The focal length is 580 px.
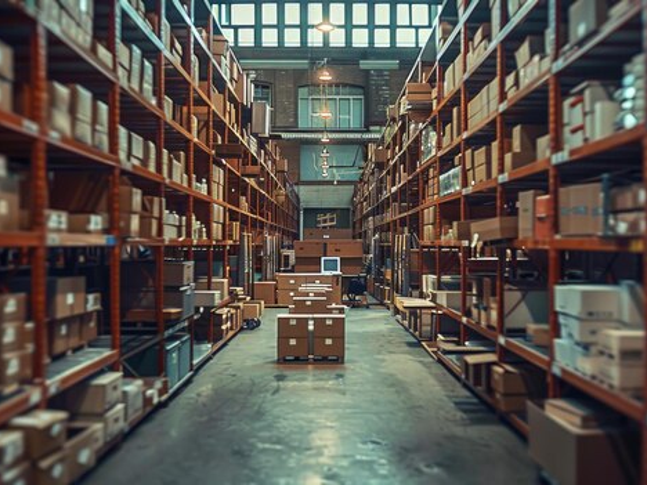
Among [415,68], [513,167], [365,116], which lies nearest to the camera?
[513,167]

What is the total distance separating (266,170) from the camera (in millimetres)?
14370

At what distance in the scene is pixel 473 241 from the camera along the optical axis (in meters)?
5.32

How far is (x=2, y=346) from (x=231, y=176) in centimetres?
760

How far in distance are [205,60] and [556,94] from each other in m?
5.17

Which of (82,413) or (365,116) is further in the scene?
(365,116)

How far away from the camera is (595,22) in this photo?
3450mm

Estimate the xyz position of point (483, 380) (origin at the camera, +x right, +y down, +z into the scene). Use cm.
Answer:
(147, 128, 536)

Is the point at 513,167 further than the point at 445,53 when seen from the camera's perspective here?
No

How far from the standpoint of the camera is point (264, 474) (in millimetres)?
3784

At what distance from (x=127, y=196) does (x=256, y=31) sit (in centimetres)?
1870

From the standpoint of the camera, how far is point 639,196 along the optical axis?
303cm

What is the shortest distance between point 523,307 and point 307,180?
1926 cm

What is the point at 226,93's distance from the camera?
28.8 feet

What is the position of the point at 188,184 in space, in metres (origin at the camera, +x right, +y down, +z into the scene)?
(-1.54, -0.66, 6.69)

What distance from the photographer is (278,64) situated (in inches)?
837

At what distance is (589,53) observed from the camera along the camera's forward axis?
362 centimetres

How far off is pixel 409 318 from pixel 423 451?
5.70m

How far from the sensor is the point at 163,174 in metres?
5.68

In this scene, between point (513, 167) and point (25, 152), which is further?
point (513, 167)

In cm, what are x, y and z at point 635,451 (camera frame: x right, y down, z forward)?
(169, 113, 314)

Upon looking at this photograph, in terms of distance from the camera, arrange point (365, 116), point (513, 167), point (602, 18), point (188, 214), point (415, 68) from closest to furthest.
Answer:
point (602, 18) < point (513, 167) < point (188, 214) < point (415, 68) < point (365, 116)

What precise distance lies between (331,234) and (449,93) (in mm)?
12511
